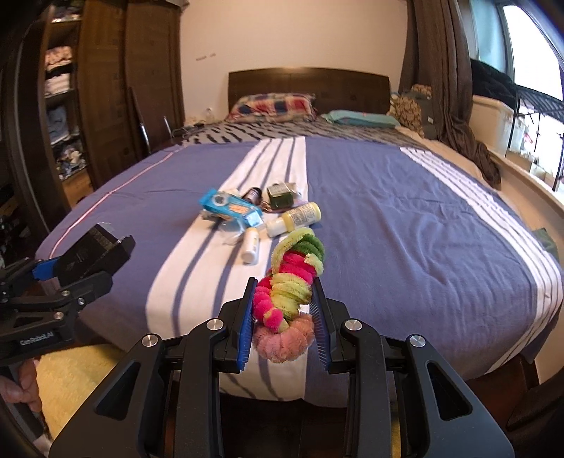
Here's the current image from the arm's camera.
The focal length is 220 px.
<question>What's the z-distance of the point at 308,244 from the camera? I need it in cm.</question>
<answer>12.5</answer>
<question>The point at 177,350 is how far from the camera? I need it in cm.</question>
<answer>6.2</answer>
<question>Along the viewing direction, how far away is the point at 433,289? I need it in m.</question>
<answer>0.215</answer>
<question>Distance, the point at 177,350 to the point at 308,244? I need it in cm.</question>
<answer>8.9</answer>
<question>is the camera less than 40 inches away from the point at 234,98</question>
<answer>Nope.</answer>
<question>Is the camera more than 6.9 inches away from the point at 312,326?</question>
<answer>Nope.</answer>
